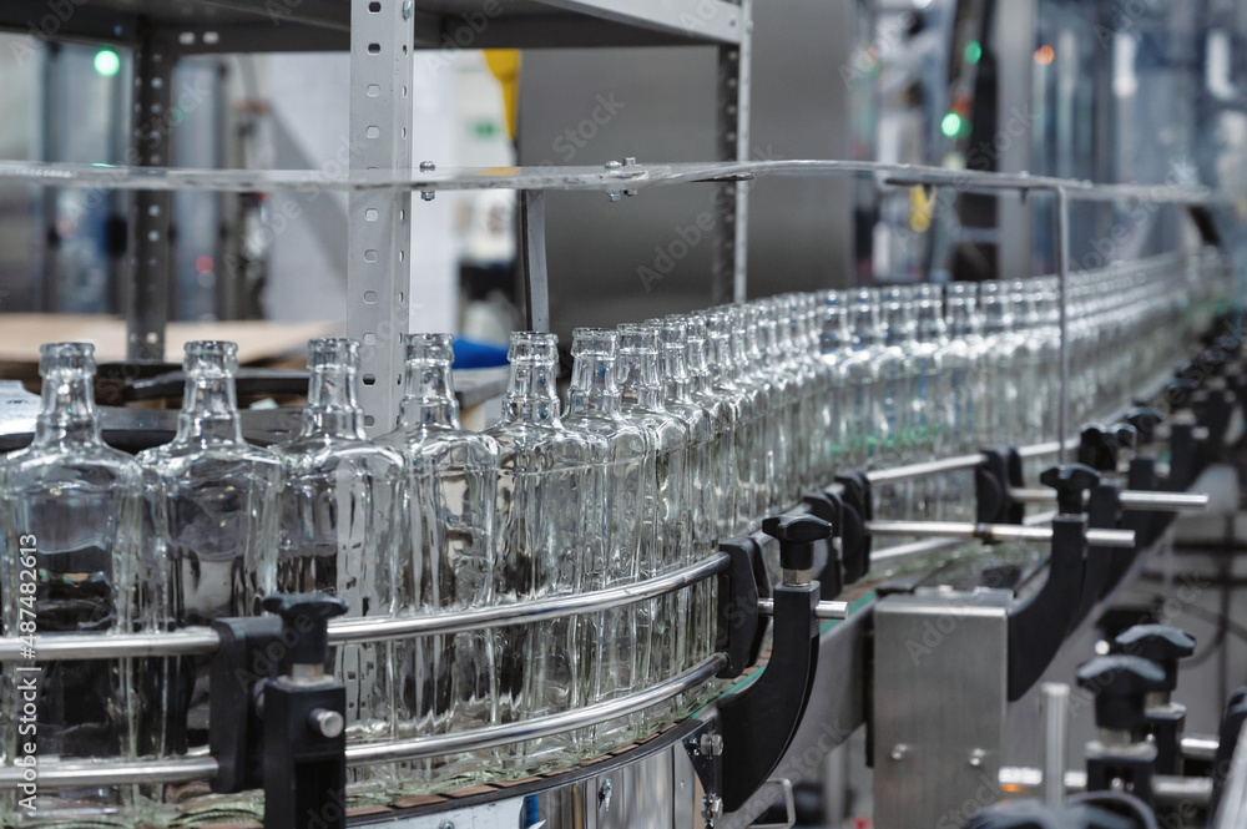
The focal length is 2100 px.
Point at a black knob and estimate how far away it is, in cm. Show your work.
Location: (304, 625)
Endpoints: (304, 594), (306, 663)
Size in pixels = sqrt((306 - 304)^2 + (663 - 594)^2) = 69 px
Actual size ≈ 3.3 cm
Depth = focal length * actual size / size in pixels = 2100 * 3.3 / 69 = 100.4 cm
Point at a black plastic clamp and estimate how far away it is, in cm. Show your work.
Location: (783, 675)
Endpoints: (736, 809), (813, 517)
Size in pixels = sqrt((813 - 736)^2 + (809 - 517)^2) = 302 px
Actual size ≈ 17.6 cm
Depth = focal length * actual size / size in pixels = 2100 * 17.6 / 302 = 122.4 cm
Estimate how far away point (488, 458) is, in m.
1.100
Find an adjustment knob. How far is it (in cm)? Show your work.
Location: (1120, 688)
Endpoints: (1111, 656), (1132, 731)
Size in pixels = sqrt((1132 - 1111)^2 + (731 - 656)^2) = 78 px
Actual size ≈ 3.7 cm
Depth = focal length * actual size / size in pixels = 2100 * 3.7 / 78 = 99.6 cm
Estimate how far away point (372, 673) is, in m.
1.094
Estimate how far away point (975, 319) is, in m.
1.797
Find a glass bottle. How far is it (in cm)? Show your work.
Location: (343, 532)
Endpoints: (324, 338), (365, 794)
Size in pixels = sqrt((365 - 324)^2 + (794 - 338)^2) = 458 px
Actual size ≈ 23.2 cm
Depth = focal length * actual size / size in pixels = 2100 * 23.2 / 458 = 106.4 cm
